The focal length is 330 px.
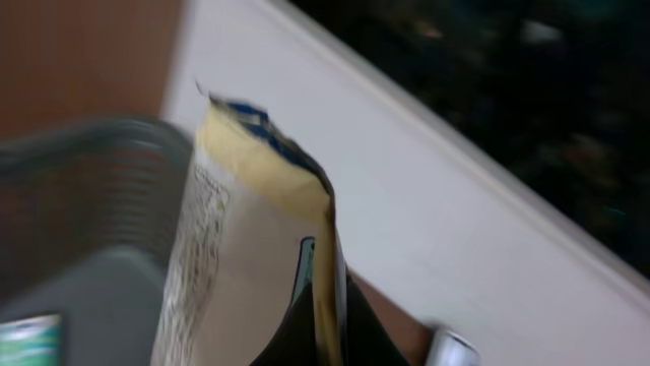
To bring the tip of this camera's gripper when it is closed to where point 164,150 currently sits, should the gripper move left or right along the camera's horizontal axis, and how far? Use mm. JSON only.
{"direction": "left", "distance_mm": 199}

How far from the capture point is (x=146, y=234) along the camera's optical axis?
1.647 ft

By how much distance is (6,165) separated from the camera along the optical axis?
284 millimetres

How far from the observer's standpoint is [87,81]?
565 millimetres

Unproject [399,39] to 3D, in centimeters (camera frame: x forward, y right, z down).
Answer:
(179.6, 39.2, -79.1)

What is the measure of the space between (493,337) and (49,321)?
2.525 ft

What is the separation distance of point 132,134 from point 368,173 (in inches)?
15.03

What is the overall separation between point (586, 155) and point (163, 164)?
2.124 metres

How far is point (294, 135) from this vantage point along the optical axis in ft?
2.091

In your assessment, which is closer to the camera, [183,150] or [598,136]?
[183,150]

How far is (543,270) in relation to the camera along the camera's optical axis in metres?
0.566

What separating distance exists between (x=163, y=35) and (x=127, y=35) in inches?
2.24

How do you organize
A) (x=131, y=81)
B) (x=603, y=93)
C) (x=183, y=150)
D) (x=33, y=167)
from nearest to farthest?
(x=33, y=167) < (x=183, y=150) < (x=131, y=81) < (x=603, y=93)

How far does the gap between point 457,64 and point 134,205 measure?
181.1 centimetres

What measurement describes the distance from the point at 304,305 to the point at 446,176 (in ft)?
1.698

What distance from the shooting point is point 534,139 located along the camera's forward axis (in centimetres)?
184.6

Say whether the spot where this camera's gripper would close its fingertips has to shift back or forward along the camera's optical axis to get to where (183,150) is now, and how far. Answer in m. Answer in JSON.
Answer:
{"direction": "forward", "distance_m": 0.302}

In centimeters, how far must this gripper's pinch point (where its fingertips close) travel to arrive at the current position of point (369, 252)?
63.3

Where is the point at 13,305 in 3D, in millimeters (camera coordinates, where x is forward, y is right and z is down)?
(411, -395, 153)

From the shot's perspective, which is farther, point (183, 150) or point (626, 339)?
point (626, 339)

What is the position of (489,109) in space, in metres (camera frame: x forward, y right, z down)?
(1.861, 0.914, -0.423)

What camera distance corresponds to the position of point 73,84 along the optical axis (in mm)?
554

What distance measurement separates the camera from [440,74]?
72.30 inches

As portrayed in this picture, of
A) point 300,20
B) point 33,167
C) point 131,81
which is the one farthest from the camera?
point 131,81

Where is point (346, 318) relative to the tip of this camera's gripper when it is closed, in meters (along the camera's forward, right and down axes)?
(-0.022, 0.005, -0.004)

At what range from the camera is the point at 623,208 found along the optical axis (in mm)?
1806

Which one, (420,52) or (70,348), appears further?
(420,52)
